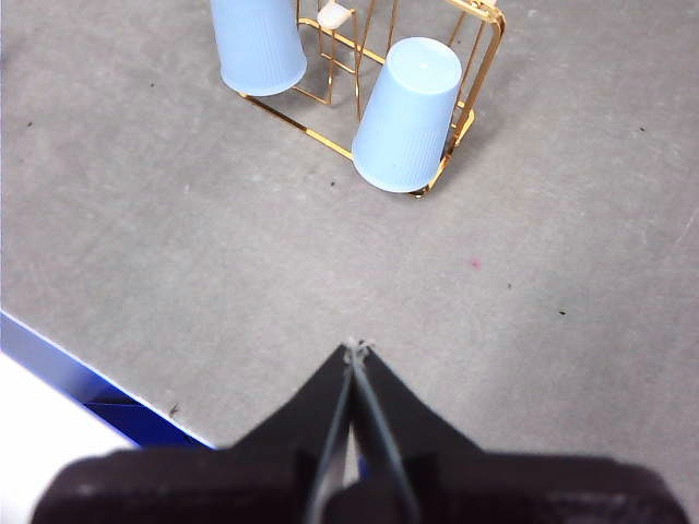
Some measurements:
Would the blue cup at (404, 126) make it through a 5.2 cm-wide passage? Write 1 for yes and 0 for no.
0
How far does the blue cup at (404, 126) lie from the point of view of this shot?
approximately 37.5 cm
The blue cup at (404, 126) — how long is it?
approximately 12.7 cm
